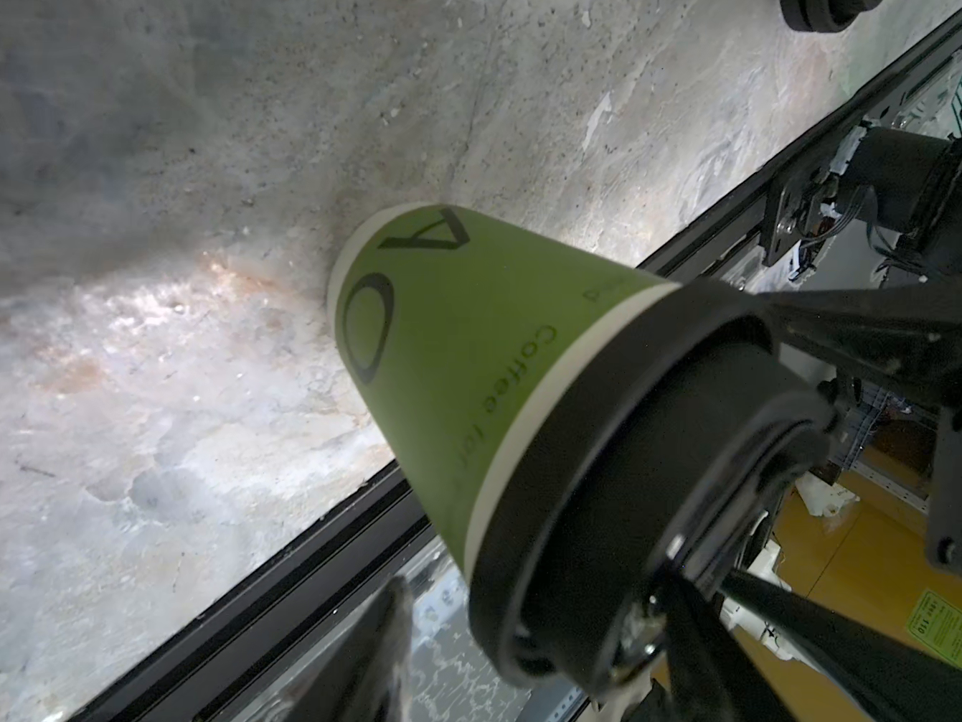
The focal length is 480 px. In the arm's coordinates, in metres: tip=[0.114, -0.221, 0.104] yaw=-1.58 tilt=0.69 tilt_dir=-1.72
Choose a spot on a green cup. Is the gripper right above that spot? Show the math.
Green cup: pixel (446, 359)
Going straight down, the gripper lands at: (524, 604)
Offset right in the picture ≈ 0.005 m (measured in the arm's xy plane; from this camera angle, the point appears left of the landing spot)
Offset up in the picture ≈ 0.037 m
Picture right, in the arm's axes = (cos(yaw), sin(yaw)) = (cos(-1.58), sin(-1.58)) = (-0.009, -1.000)
Picture up, in the arm's axes = (-sin(yaw), cos(yaw)) = (1.000, -0.009)
Move = offset right × picture right + offset up × picture up = 0.005 × (-0.009, -1.000) + 0.037 × (1.000, -0.009) = (0.037, -0.005) m
Target = tip + move = (0.114, -0.221) + (0.037, -0.005) = (0.151, -0.226) m
Distance to move = √(0.037² + (-0.005)²) = 0.037 m
Lined up (within 0.02 m)? 0.037 ≥ 0.02, so no
